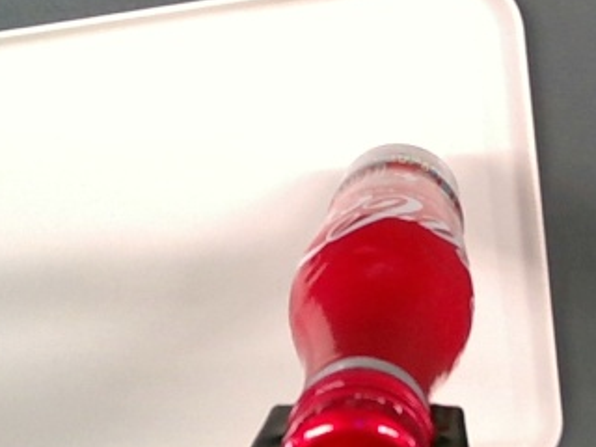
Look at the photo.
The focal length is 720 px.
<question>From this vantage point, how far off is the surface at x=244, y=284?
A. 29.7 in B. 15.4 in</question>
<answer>B</answer>
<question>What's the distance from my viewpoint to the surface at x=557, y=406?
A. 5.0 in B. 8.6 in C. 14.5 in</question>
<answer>C</answer>
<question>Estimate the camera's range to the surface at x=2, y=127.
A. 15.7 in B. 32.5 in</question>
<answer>A</answer>
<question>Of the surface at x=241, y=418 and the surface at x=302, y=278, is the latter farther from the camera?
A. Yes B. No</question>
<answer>B</answer>
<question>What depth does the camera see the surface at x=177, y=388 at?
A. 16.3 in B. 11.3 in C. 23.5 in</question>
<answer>A</answer>
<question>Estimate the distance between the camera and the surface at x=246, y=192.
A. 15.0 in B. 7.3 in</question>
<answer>A</answer>
